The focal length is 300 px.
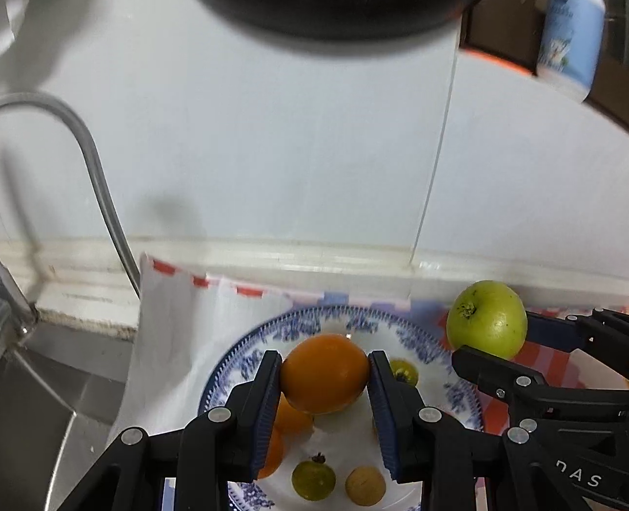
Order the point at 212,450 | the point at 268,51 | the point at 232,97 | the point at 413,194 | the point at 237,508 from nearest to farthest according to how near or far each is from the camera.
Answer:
the point at 212,450
the point at 237,508
the point at 268,51
the point at 232,97
the point at 413,194

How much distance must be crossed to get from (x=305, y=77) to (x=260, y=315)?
201 millimetres

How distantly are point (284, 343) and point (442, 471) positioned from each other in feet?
0.692

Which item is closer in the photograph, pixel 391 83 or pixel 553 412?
pixel 553 412

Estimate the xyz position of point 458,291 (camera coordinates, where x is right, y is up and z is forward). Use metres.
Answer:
(0.147, -0.034, 0.280)

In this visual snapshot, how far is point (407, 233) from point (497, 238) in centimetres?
9.5

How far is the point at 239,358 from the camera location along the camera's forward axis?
23.1 cm

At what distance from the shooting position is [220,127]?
0.214 meters

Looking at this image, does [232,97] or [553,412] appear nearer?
[553,412]

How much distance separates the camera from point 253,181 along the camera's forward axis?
0.798 ft

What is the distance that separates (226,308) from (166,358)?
7.3 centimetres

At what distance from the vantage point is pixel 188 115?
207mm

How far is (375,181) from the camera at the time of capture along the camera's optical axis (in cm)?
23.7

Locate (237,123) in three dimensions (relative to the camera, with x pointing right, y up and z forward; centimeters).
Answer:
(-5.9, 10.3, 21.2)

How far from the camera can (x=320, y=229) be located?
0.269m

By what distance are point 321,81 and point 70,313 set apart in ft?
1.216

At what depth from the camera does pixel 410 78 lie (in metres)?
0.182

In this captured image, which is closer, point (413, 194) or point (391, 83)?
point (391, 83)

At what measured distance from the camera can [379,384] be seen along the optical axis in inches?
3.53

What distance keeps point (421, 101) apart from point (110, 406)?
0.375m

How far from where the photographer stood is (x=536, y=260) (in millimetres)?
268

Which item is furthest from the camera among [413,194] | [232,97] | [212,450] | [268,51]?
[413,194]

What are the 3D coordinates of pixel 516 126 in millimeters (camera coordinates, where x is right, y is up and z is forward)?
(162, 110, 189)
